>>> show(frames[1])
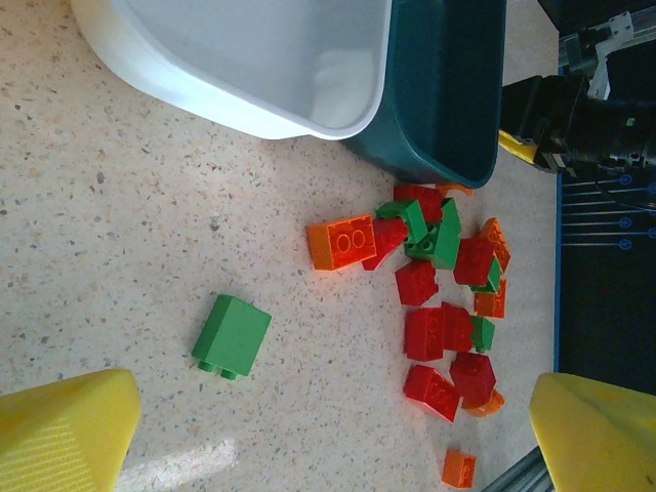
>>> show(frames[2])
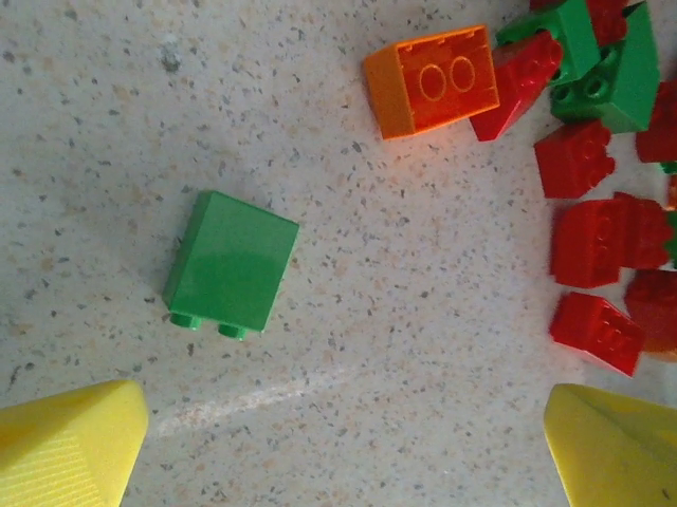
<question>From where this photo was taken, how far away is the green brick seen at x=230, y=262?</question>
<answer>I'd estimate 12.8 cm.</answer>
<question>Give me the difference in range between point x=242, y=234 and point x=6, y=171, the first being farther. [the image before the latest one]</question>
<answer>Looks like 8.1 cm.</answer>
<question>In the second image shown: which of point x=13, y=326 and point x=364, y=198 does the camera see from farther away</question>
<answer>My answer is point x=364, y=198.</answer>
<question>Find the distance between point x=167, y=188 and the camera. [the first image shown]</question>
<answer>Somewhere near 21.4 cm.</answer>
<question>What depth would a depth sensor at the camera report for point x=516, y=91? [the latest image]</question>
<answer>Depth: 16.7 cm.</answer>
